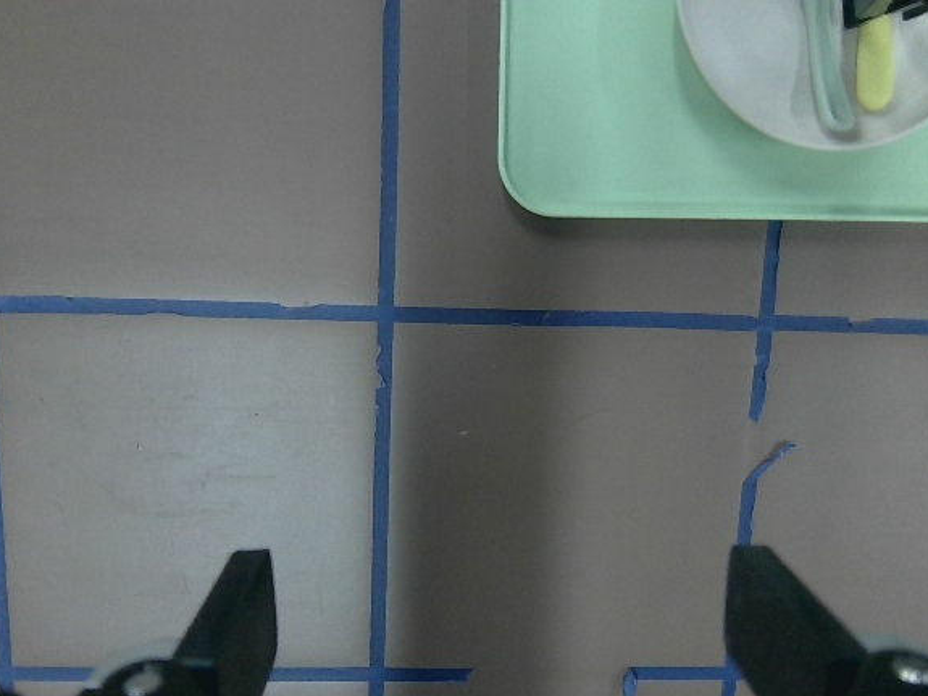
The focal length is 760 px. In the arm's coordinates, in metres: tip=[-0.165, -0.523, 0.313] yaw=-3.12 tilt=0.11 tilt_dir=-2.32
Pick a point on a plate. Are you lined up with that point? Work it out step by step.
Plate: pixel (748, 44)
Where the gripper would land: (436, 384)
Error right in the image ≈ 0.183 m
Error up in the image ≈ 0.196 m
Image right, in the arm's axes = (cos(yaw), sin(yaw)) = (cos(-3.12), sin(-3.12)) = (-1.000, -0.022)
Image up, in the arm's axes = (-sin(yaw), cos(yaw)) = (0.022, -1.000)
Move = error right · image right + error up · image up = 0.183 · (-1.000, -0.022) + 0.196 · (0.022, -1.000) = (-0.179, -0.200) m
Goal = tip + move = (-0.165, -0.523) + (-0.179, -0.200) = (-0.344, -0.723) m
Length of the move = √((-0.179)² + (-0.200)²) = 0.268 m
Lined up (within 0.02 m)? 0.268 ≥ 0.02, so no
